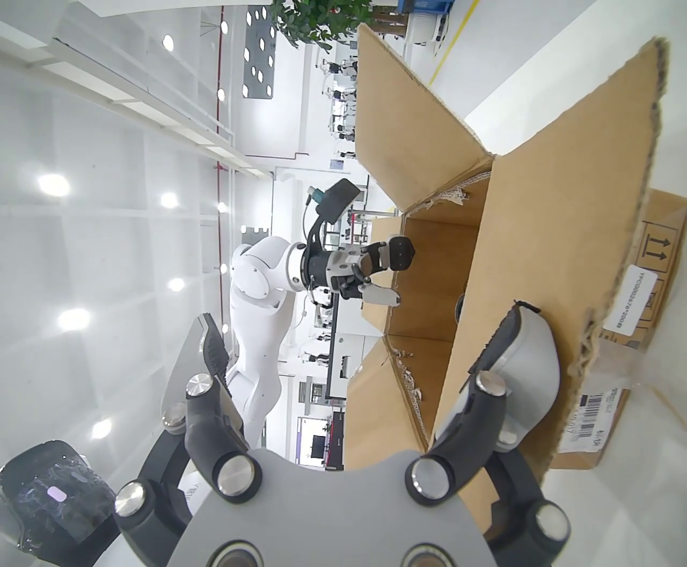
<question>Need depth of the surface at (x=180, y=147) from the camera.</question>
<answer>Depth: 4059 mm.</answer>
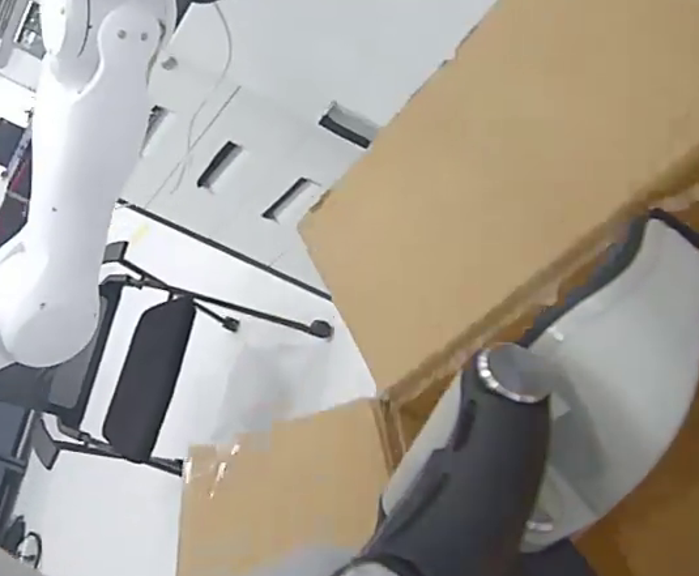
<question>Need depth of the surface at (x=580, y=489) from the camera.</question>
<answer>Depth: 91 mm.</answer>
